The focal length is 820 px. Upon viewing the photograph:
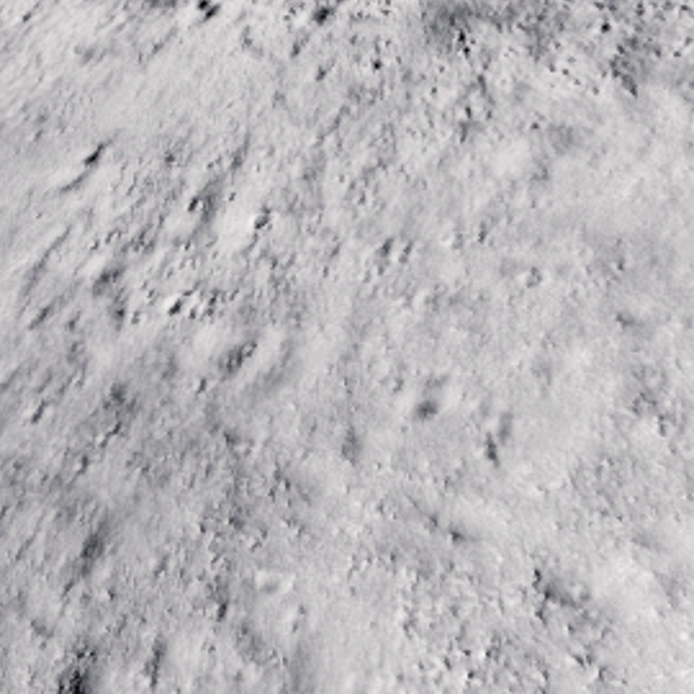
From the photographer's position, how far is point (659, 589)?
9.21 m

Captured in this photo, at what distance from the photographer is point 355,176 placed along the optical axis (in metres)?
17.6

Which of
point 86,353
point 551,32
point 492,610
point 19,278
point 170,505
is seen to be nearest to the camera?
point 492,610

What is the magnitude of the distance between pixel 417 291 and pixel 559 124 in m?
4.79

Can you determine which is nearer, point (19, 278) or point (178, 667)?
point (178, 667)

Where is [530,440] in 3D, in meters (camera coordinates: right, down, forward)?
(2.26, 1.29, 11.29)

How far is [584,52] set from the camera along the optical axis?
60.6 feet

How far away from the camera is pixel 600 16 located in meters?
19.3

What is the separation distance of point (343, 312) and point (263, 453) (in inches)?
126

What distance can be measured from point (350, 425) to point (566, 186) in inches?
235

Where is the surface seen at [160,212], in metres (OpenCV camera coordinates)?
(-4.35, -3.02, 18.73)

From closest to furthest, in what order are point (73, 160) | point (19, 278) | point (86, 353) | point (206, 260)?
point (86, 353) < point (206, 260) < point (19, 278) < point (73, 160)

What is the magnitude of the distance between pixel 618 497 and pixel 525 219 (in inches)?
240

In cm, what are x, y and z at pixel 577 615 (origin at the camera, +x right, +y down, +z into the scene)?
(238, 293, 922)

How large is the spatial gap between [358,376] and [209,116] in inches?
437

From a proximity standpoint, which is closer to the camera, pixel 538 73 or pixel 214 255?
pixel 214 255

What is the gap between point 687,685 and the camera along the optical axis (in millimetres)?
8309

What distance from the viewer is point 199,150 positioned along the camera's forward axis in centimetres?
2040

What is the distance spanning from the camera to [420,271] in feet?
48.5

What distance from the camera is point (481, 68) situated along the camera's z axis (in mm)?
19321

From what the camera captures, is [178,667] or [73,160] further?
[73,160]

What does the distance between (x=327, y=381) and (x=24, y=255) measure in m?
9.42

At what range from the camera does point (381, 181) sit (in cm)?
1722
